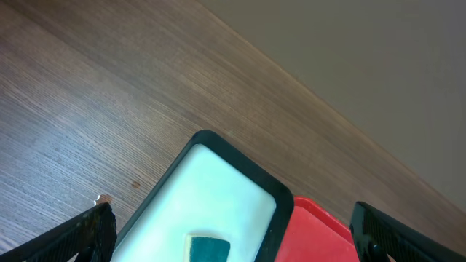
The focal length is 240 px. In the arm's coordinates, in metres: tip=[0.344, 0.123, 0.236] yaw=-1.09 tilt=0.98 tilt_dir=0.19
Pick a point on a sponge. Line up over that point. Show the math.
Sponge: pixel (207, 249)
Going straight down, the gripper lands at: (154, 236)
Gap right in the image ~ 0.062 m
Gap up in the image ~ -0.014 m
Image right, in the arm's axes = (cos(yaw), sin(yaw)) = (cos(-1.09), sin(-1.09)) = (0.462, -0.887)
Image up, in the arm's axes = (-sin(yaw), cos(yaw)) = (0.887, 0.462)
Move = gap right * image right + gap up * image up = 0.062 * (0.462, -0.887) + (-0.014) * (0.887, 0.462) = (0.016, -0.061) m
Target = tip + move = (0.344, 0.123) + (0.016, -0.061) = (0.360, 0.062) m
Length of the move = sqrt(0.016**2 + (-0.061)**2) = 0.063 m
Lined up already (within 0.02 m)? 0.063 >= 0.02, so no
